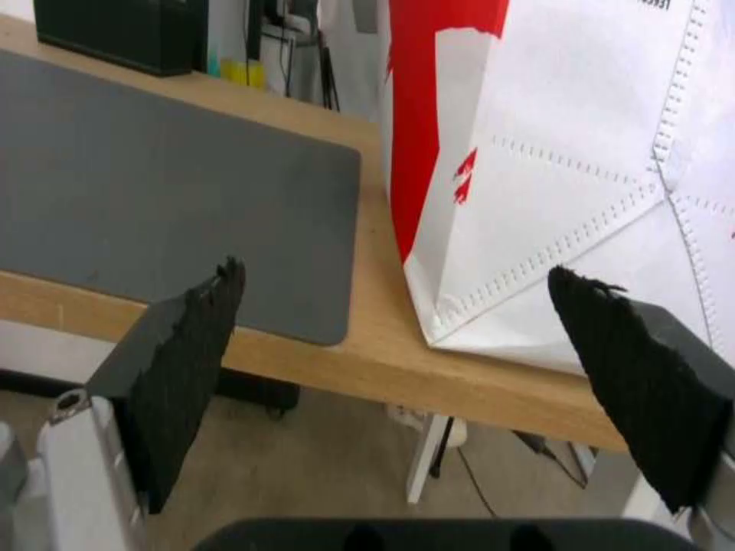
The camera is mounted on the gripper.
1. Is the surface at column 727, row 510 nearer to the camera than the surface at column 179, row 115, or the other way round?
The surface at column 727, row 510
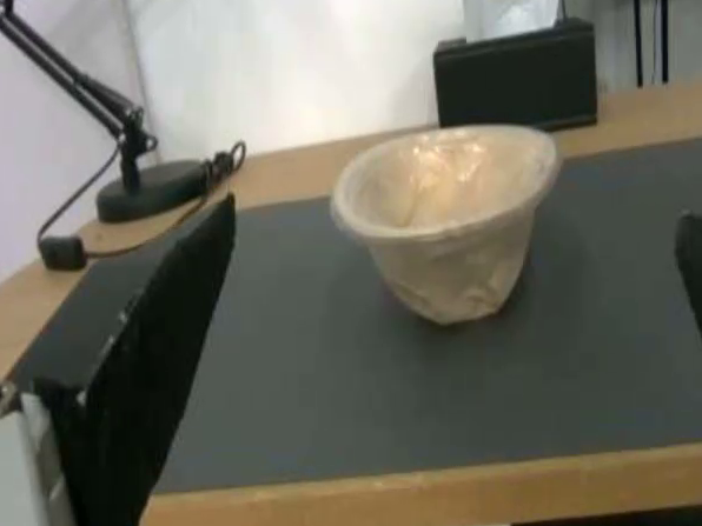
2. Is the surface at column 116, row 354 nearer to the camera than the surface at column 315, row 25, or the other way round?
The surface at column 116, row 354
